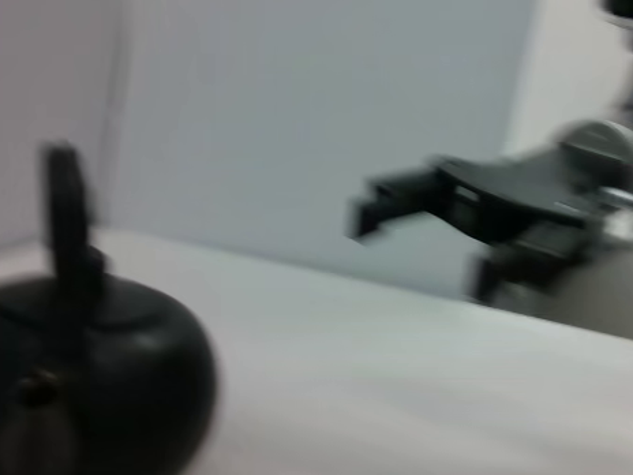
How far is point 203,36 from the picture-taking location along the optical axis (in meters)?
0.830

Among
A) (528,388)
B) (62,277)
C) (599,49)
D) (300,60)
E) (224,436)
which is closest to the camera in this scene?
(62,277)

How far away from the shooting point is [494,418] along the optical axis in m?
0.532

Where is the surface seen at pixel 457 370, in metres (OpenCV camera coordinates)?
(0.103, 0.097, 0.608)

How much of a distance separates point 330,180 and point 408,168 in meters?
0.079

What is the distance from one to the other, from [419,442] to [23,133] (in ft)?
1.487

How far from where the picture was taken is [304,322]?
2.186 feet

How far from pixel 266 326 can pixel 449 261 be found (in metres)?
0.242

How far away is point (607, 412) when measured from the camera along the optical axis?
57.0 cm

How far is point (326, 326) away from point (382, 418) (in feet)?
0.537

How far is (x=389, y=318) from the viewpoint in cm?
71.1

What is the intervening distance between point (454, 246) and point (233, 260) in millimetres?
219

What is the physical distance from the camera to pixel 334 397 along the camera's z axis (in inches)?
20.73

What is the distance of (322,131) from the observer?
81.7 cm

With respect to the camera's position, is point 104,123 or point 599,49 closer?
point 104,123

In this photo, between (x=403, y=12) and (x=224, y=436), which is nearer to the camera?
(x=224, y=436)

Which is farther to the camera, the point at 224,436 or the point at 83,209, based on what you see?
the point at 224,436

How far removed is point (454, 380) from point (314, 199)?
11.76 inches

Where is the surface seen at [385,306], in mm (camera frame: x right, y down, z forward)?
(62, 62, 743)

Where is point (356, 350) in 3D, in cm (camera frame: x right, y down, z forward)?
(3.0, 8.4, 62.1)

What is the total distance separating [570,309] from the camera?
2.360 m

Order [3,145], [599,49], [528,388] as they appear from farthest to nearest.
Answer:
[599,49] > [3,145] > [528,388]

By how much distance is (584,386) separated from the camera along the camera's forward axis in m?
0.612
